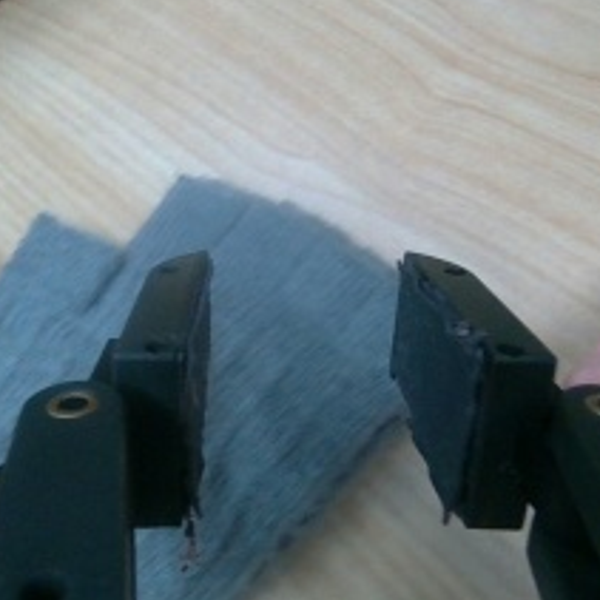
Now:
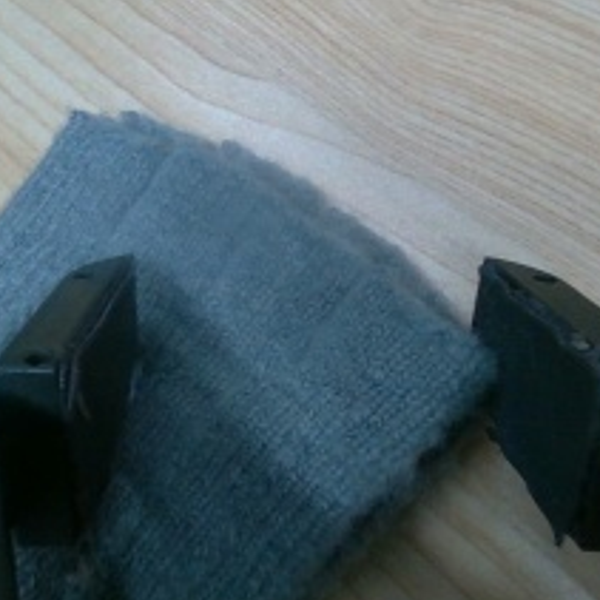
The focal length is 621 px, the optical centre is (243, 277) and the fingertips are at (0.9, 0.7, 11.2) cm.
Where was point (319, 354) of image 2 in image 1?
[350, 332]
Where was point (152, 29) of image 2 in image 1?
[225, 123]
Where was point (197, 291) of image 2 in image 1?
[275, 288]
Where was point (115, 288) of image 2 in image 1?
[201, 281]
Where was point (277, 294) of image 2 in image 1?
[329, 291]
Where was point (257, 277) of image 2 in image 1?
[315, 281]
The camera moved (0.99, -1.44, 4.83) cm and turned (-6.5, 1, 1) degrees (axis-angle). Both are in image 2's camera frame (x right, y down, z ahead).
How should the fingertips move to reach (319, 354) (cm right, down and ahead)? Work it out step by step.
Match in image 1: (350, 332)
Lens distortion: small
Corrected for the turn = (350, 332) rotated by (6.5, -1, -1) degrees = (339, 260)
Parallax in y = 260 - 354 = -94 px
Pixels from centre = 260 - 277 = -17 px
Depth = (focal length * move down - pixels from centre * move ahead) / parallax = (621 * (-1.44) - (-17) * 4.83) / (-94) = (-894.24 - (-82.11)) / (-94) = -812.13 / (-94) = 8.6 cm
Right of the camera = (x - centre x) * depth / focal length = (319 - 243) * 8.6 / 621 = 1.1 cm
Down from the camera = (y - centre y) * depth / focal length = (354 - 277) * 8.6 / 621 = 1.1 cm
Offset = (right, down, depth) - fingertips = (1.1, 1.1, 8.6) - (0.9, 0.7, 11.2) = (0.2, 0.4, -2.6) cm
If I closed now, would that point be between the fingertips? maybe
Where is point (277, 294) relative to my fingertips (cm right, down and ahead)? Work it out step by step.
Match in image 1: (329, 291)
Lens distortion: small
Corrected for the turn = (329, 291) rotated by (6.5, -1, -1) degrees = (318, 219)
Parallax in y = 219 - 294 = -75 px
Pixels from centre = 219 - 277 = -58 px
Depth = (focal length * move down - pixels from centre * move ahead) / parallax = (621 * (-1.44) - (-58) * 4.83) / (-75) = (-894.24 - (-280.14)) / (-75) = -614.1 / (-75) = 8.2 cm
Right of the camera = (x - centre x) * depth / focal length = (277 - 243) * 8.2 / 621 = 0.4 cm
Down from the camera = (y - centre y) * depth / focal length = (294 - 277) * 8.2 / 621 = 0.2 cm
Offset = (right, down, depth) - fingertips = (0.4, 0.2, 8.2) - (0.9, 0.7, 11.2) = (-0.5, -0.5, -3.0) cm
If I closed now, would that point be between the fingertips? maybe
